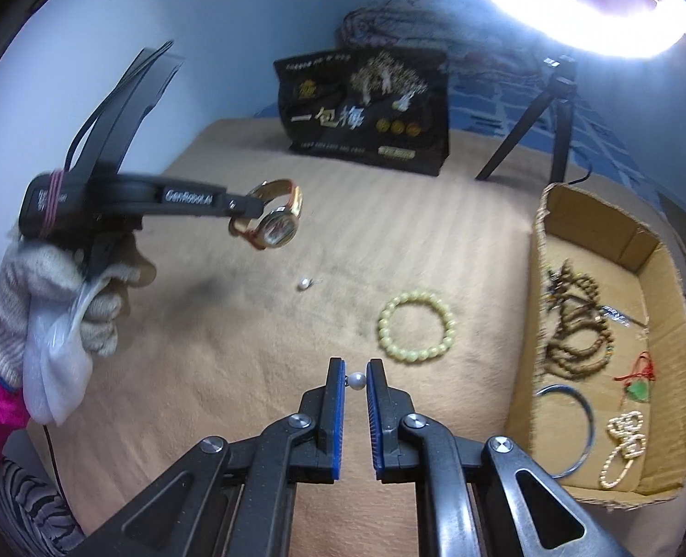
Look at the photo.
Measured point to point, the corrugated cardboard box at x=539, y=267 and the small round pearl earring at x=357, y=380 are 14.6 cm apart.
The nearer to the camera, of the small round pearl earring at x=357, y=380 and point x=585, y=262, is the small round pearl earring at x=357, y=380.
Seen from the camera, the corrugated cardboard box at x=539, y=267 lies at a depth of 16.3 cm.
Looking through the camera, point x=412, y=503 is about 13.3 cm away.
